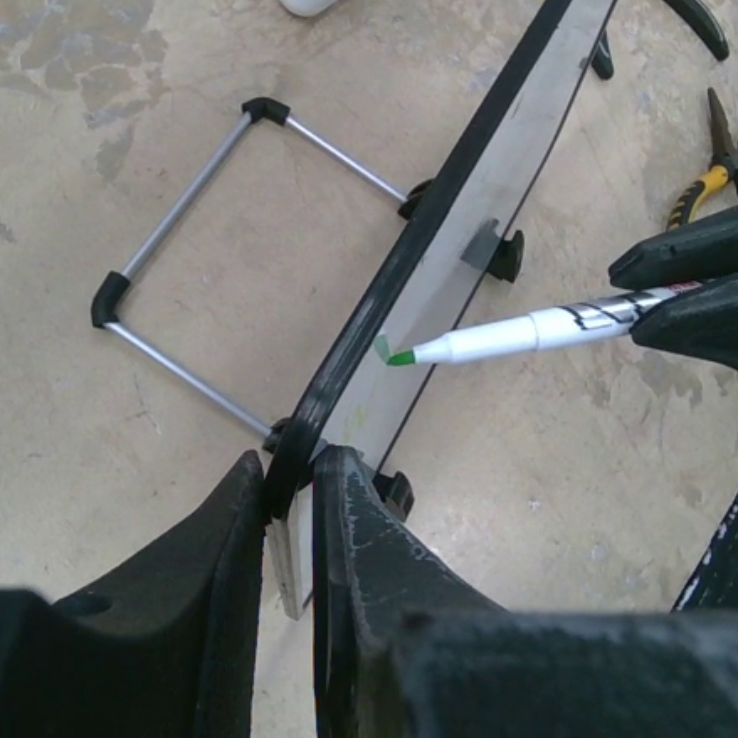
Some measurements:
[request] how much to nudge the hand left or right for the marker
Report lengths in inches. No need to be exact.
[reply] right by 2 in
